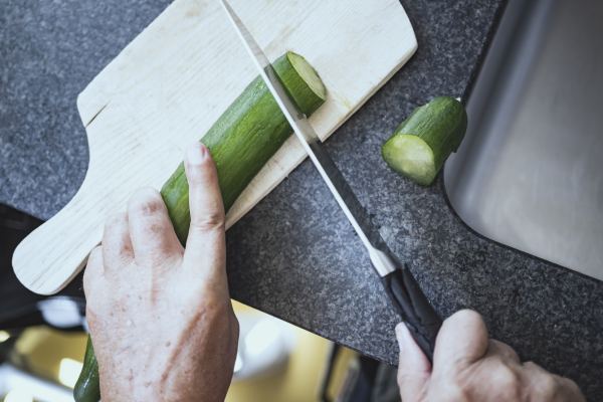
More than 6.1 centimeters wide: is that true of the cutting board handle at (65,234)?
no
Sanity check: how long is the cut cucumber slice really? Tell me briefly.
Probably 6.2 centimeters.
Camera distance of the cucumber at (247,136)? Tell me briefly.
60.7 centimeters from the camera.
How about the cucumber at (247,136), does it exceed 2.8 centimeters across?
yes
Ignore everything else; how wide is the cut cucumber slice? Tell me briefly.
Close to 3.8 centimeters.
